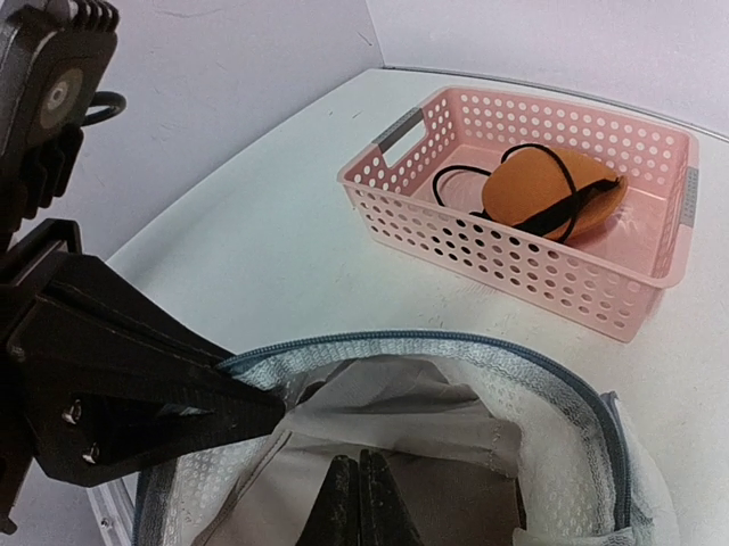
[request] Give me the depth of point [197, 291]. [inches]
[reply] The distance between the lens and point [197, 291] is 17.3 in.
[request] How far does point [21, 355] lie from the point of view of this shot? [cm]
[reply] From where the picture was taken, point [21, 355] is about 6.8 cm away.
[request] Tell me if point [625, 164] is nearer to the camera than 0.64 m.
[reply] yes
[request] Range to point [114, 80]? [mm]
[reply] The distance between the lens and point [114, 80] is 482 mm.
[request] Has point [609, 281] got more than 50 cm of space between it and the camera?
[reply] no
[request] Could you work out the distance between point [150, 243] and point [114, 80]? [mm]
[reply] Taking depth into account, point [150, 243] and point [114, 80] are 275 mm apart.
